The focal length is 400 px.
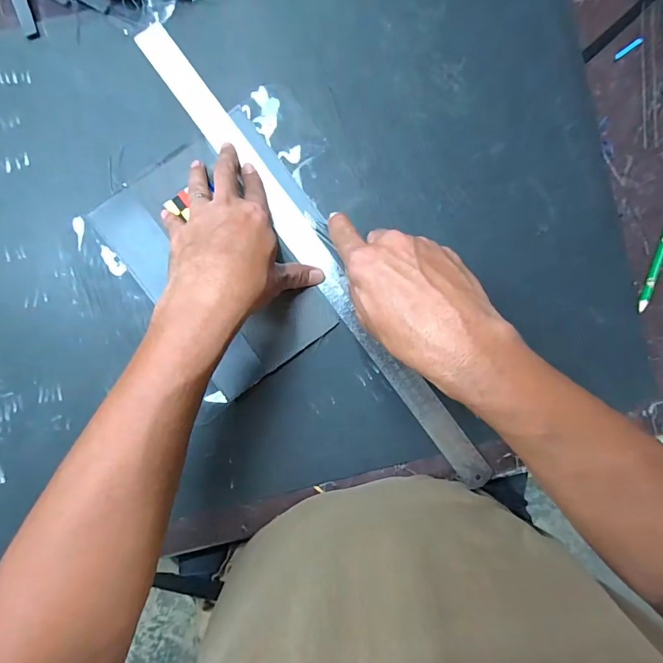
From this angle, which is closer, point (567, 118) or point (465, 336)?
point (465, 336)

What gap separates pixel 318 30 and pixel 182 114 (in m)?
0.154

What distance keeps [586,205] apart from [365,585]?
392 mm

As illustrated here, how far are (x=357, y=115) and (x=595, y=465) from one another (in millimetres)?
349

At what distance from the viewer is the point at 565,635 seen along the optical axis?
0.212 m

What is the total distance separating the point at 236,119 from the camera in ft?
1.236

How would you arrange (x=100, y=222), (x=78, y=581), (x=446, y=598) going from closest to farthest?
(x=78, y=581) → (x=446, y=598) → (x=100, y=222)

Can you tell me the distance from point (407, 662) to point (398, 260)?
22.2cm

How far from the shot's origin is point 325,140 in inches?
15.06

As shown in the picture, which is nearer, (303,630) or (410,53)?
(303,630)

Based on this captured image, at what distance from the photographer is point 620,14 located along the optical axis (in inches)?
15.68

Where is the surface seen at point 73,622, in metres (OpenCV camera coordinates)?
(-0.141, 0.158, 0.218)

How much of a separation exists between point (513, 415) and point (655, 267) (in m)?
0.283

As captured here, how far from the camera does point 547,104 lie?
38.4 centimetres

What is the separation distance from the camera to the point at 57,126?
14.55 inches

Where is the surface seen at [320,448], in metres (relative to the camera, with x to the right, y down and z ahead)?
(-0.010, 0.111, 0.382)

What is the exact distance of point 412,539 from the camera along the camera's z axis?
0.935ft

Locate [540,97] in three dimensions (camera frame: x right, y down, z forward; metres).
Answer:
(0.199, -0.224, 0.383)

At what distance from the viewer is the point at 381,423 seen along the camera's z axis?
15.08 inches

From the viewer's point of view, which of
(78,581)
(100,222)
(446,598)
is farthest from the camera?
(100,222)

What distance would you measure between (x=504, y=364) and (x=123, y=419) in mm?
231

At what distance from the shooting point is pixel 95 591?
224 mm

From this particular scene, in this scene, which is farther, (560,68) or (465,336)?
(560,68)
